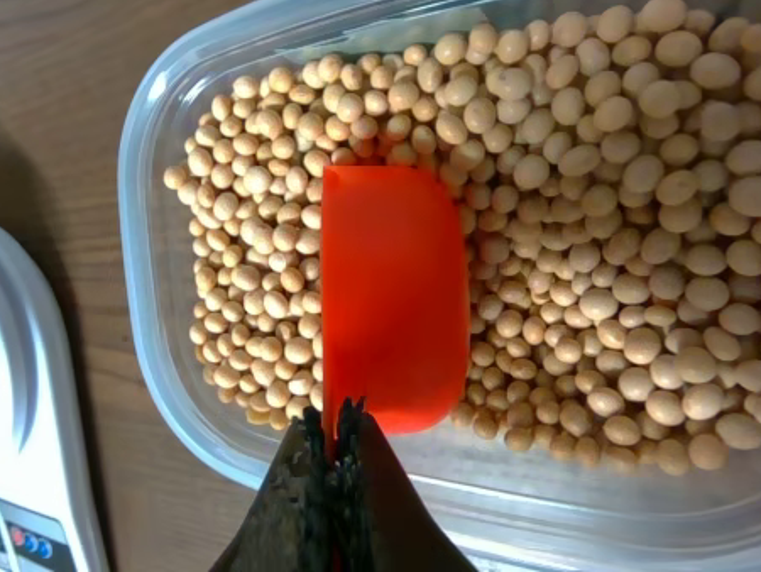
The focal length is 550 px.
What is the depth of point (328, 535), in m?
0.074
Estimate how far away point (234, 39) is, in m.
0.126
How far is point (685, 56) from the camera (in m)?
0.097
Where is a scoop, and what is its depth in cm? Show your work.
Position in the image: (393, 249)
Opposite edges: (394, 168), (394, 432)
Span in pixels = 432 - 168 = 264 px
True span ≈ 5.5 cm
Depth = focal length · true span / span in pixels = 550 · 5.5 / 264 = 11.5 cm
